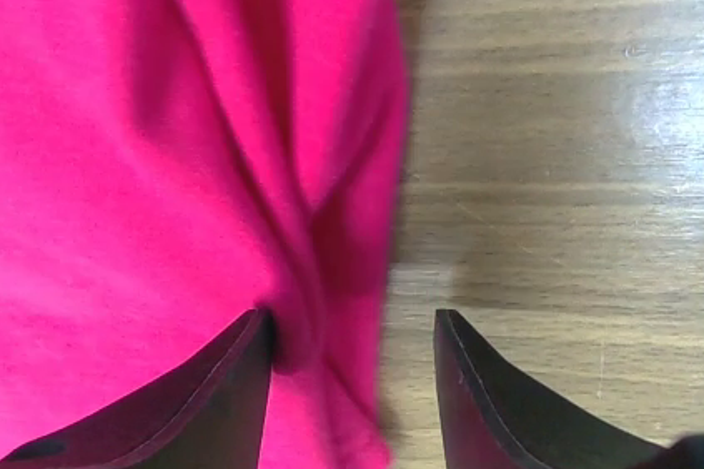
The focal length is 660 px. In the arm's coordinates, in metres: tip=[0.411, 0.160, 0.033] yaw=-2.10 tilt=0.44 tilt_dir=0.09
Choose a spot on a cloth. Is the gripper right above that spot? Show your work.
Cloth: at (123, 69)
Where the gripper would land: (362, 302)
Error right in the image: about -0.041 m
Error up in the image: about 0.058 m
Image right, in the arm's axes = (cos(yaw), sin(yaw)) = (cos(-2.10), sin(-2.10)) = (-0.505, -0.863)
Image up, in the arm's axes = (-sin(yaw), cos(yaw)) = (0.863, -0.505)
Move = error right * image right + error up * image up = -0.041 * (-0.505, -0.863) + 0.058 * (0.863, -0.505) = (0.071, 0.006) m
Goal = tip + move = (0.411, 0.160) + (0.071, 0.006) = (0.482, 0.166) m
Distance to move = sqrt(0.071^2 + 0.006^2) = 0.071 m
Lined up (within 0.02 m)? 0.071 >= 0.02, so no
